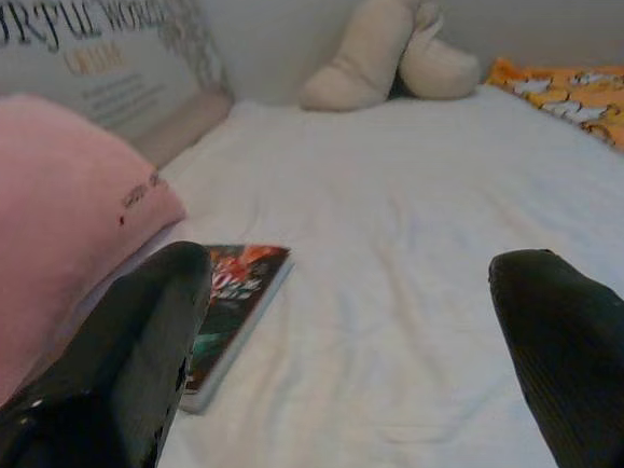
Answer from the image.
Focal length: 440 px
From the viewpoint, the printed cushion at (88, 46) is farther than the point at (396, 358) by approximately forty-three centimetres.
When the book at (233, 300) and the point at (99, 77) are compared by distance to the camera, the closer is the book at (233, 300).
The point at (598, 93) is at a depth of one hundred two centimetres.
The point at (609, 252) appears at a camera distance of forty-five centimetres.
